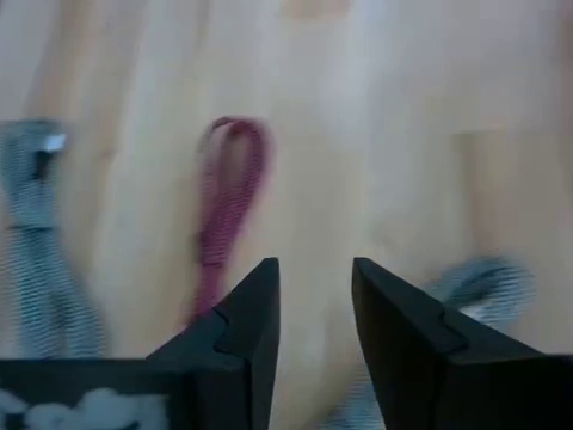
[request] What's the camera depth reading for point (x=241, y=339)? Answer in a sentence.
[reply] Looking through the camera, point (x=241, y=339) is about 2.5 inches away.
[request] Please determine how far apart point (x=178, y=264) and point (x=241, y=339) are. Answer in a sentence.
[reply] Measured point to point, point (x=178, y=264) and point (x=241, y=339) are 5.0 inches apart.
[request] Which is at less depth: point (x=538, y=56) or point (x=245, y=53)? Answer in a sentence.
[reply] In the comparison between point (x=538, y=56) and point (x=245, y=53), the closer to the camera is point (x=538, y=56).
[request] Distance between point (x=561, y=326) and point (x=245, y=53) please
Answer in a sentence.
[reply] Taking depth into account, point (x=561, y=326) and point (x=245, y=53) are 7.7 inches apart.
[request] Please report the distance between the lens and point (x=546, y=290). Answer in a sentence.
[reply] In camera coordinates, point (x=546, y=290) has a depth of 5.6 inches.
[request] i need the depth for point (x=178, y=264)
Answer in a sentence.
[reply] Point (x=178, y=264) is at a depth of 7.2 inches.
